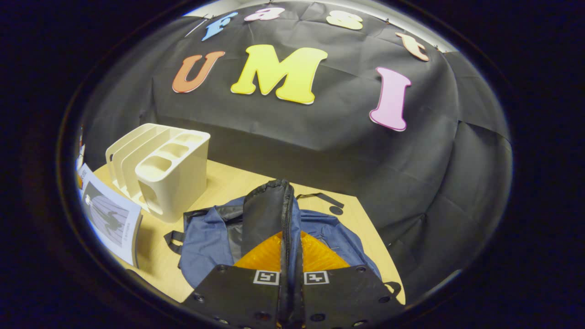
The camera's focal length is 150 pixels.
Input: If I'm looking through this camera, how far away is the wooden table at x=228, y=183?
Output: about 0.517 metres
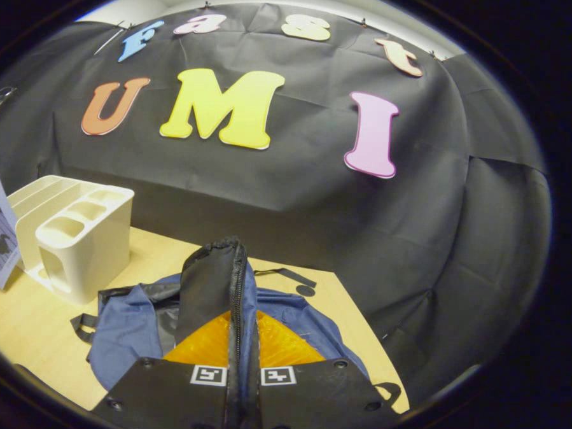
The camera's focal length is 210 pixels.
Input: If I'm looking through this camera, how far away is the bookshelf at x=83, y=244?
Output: about 0.189 metres
